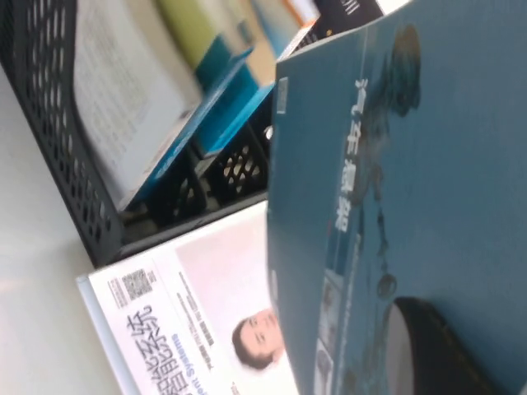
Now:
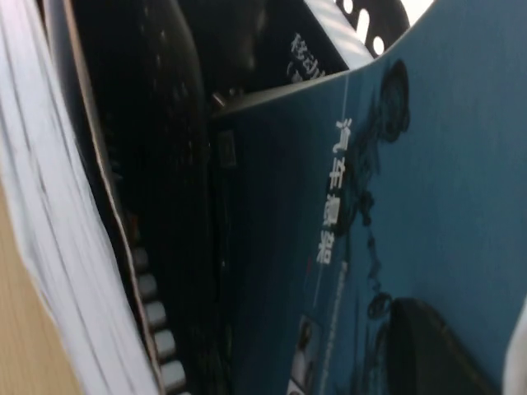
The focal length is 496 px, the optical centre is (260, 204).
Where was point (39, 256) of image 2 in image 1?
out of view
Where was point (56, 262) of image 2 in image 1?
out of view
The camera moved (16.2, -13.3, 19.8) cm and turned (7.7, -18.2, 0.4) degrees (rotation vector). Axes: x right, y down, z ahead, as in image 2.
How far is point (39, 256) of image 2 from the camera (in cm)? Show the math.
Same point in image 1: out of view, so can't triangulate
Estimated depth ≈ 12.5 cm
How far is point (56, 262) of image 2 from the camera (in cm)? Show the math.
Same point in image 1: out of view, so can't triangulate
Estimated depth ≈ 12.4 cm
